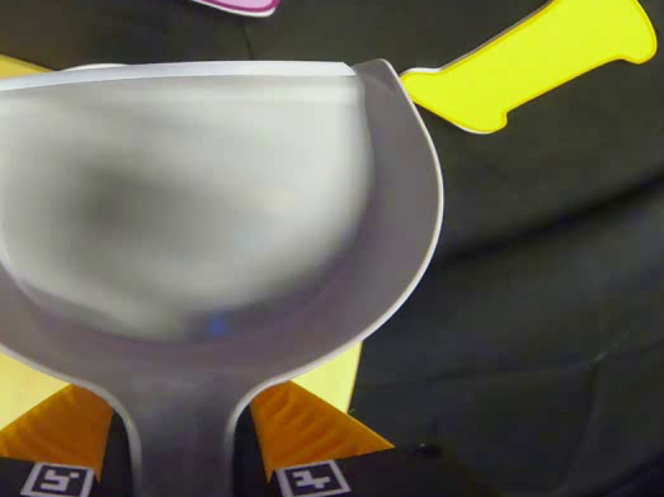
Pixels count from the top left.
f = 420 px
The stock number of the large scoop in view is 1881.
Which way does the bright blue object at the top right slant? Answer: The object at the top right is bright yellow, not blue, and it slants up to the right.
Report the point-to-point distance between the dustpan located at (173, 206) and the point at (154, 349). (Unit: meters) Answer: 0.067 meters
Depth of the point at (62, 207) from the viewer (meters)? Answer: 0.139 meters
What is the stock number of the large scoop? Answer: 1881
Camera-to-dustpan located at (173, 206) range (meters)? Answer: 0.155 meters
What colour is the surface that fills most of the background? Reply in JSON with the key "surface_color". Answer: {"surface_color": "black"}
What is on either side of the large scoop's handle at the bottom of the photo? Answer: An orange gripper finger is on each side of the handle.
